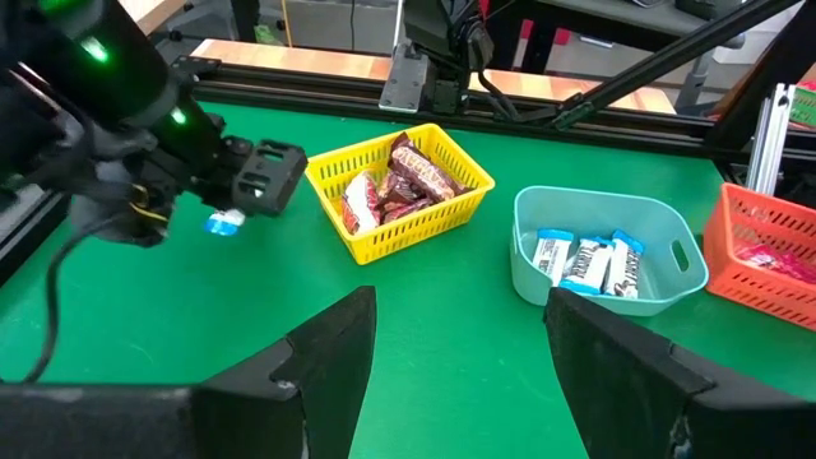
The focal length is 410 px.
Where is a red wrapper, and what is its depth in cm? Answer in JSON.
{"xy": [361, 214], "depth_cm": 37.9}
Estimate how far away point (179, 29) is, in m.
2.190
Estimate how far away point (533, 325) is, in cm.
35.3
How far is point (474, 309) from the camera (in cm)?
36.0
